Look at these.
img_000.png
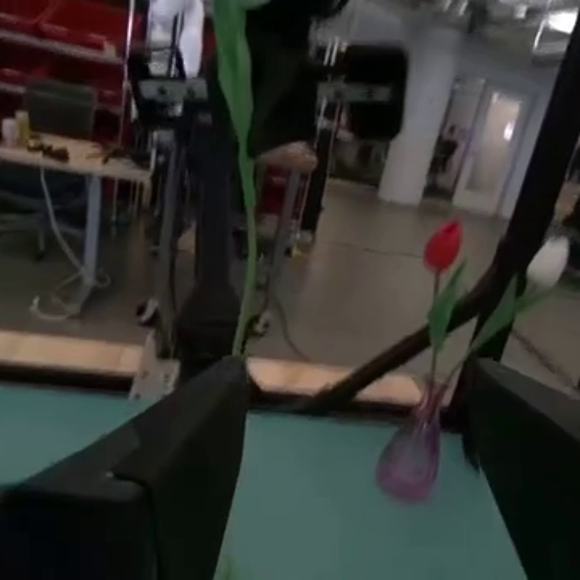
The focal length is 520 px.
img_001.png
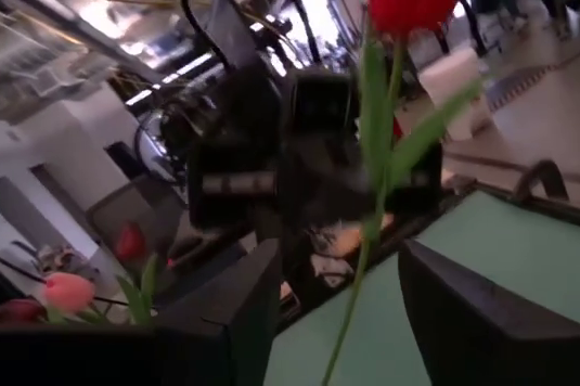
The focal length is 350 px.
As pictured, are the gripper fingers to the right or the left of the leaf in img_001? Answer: right
